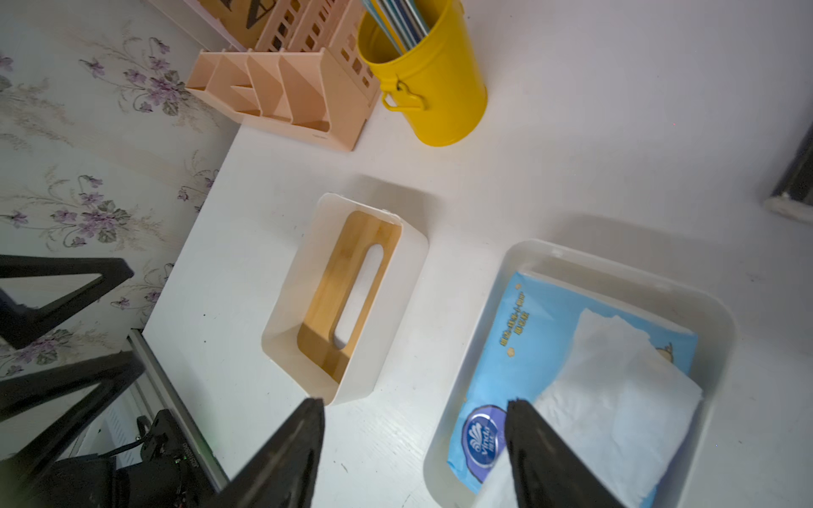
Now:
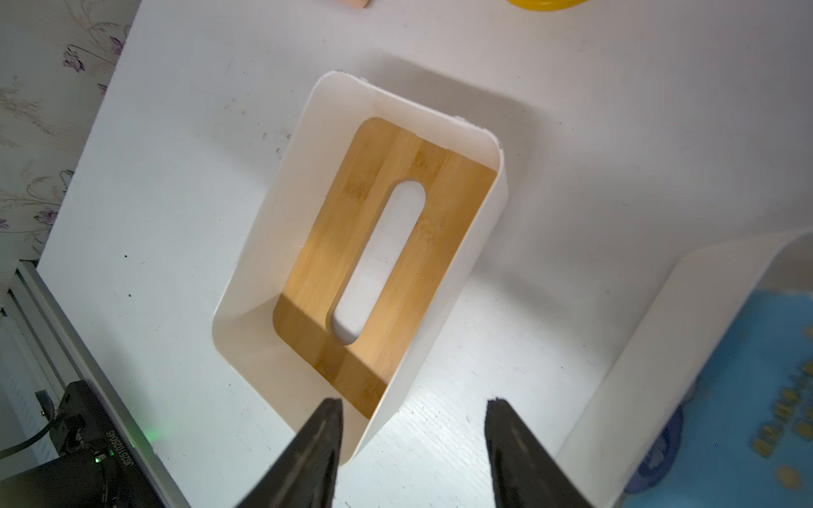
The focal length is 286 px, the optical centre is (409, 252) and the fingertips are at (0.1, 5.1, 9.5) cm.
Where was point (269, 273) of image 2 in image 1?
[295, 307]
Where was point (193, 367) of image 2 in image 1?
[245, 385]
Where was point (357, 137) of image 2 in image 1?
[346, 222]
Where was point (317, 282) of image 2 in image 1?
[324, 310]
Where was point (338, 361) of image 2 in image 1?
[335, 360]
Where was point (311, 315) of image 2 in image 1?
[319, 333]
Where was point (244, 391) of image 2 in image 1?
[278, 396]
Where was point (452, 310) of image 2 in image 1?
[402, 319]
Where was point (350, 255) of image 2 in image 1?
[343, 291]
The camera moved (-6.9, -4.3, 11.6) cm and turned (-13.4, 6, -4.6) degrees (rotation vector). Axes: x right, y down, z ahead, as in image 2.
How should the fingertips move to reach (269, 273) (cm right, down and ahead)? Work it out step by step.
Match in image 1: (295, 307)
Lens distortion: small, but non-square pixels can throw off triangulation
Depth ≈ 20.3 cm
Right of the camera = (x - centre x) × depth / focal length = (269 - 409) × 20.3 / 286 = -9.9 cm
Down from the camera = (y - centre y) × depth / focal length = (273 - 252) × 20.3 / 286 = 1.5 cm
From the fingertips = (right, down, depth) - fingertips = (-9.9, 1.5, 20.3) - (0.1, 5.1, 9.5) = (-10.0, -3.6, 10.8) cm
Between the fingers? no
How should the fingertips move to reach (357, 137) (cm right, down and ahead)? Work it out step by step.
Match in image 1: (346, 222)
Lens distortion: small
Without the rotation = (346, 222) rotated by (13.4, -6, 4.6) degrees = (315, 142)
Disparity in x = 315 - 357 = -42 px
Pixels from centre = 315 - 409 = -94 px
Depth = (focal length × move right - pixels from centre × move ahead) / disparity = (286 × (-6.9) - (-94) × 11.6) / (-42) = (-1973.4 - (-1090.4)) / (-42) = -883 / (-42) = 21.0 cm
Right of the camera ≈ -3.8 cm
Down from the camera ≈ -7.9 cm
From the fingertips = (right, down, depth) - fingertips = (-3.8, -7.9, 21.0) - (0.1, 5.1, 9.5) = (-3.9, -13.0, 11.5) cm
Between the fingers? no
